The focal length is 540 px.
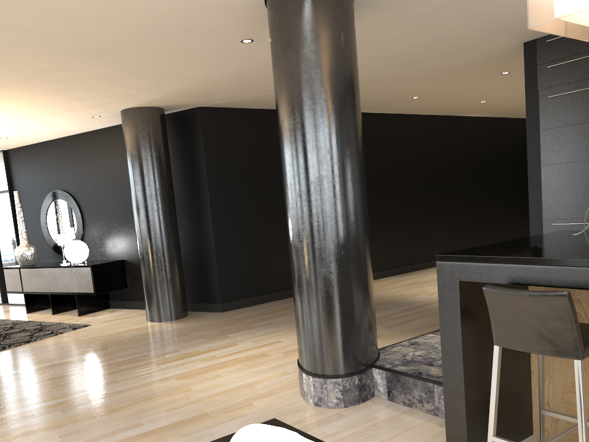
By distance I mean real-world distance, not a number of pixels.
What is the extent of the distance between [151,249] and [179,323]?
1.01 metres

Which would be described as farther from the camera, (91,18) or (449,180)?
(449,180)

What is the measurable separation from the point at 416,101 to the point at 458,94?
61 centimetres

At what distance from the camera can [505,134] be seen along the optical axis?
1128 centimetres

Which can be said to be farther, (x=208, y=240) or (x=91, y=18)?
(x=208, y=240)

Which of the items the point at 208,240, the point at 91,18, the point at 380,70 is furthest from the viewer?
the point at 208,240

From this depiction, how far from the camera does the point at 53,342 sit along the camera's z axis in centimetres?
632

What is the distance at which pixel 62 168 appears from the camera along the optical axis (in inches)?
346

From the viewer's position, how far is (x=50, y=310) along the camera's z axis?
8834 millimetres

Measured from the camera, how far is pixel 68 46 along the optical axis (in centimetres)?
437

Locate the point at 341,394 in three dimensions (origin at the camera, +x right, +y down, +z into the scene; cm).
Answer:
(31, 115, 350)

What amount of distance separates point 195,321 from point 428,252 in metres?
4.83

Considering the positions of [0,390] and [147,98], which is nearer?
[0,390]

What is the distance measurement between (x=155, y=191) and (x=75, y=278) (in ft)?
6.90

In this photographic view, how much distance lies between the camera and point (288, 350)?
16.6ft

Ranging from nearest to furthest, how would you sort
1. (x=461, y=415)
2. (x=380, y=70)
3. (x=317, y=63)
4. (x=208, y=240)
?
(x=461, y=415) < (x=317, y=63) < (x=380, y=70) < (x=208, y=240)

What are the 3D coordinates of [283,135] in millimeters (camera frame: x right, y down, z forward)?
(-71, -558, 3643)

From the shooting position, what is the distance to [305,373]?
3.64m

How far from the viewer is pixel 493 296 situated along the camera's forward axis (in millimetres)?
2246

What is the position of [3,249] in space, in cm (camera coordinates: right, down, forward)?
(-527, 52, 985)

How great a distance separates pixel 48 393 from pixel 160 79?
10.5ft

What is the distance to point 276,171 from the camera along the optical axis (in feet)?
26.0

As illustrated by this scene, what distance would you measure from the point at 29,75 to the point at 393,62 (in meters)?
3.53
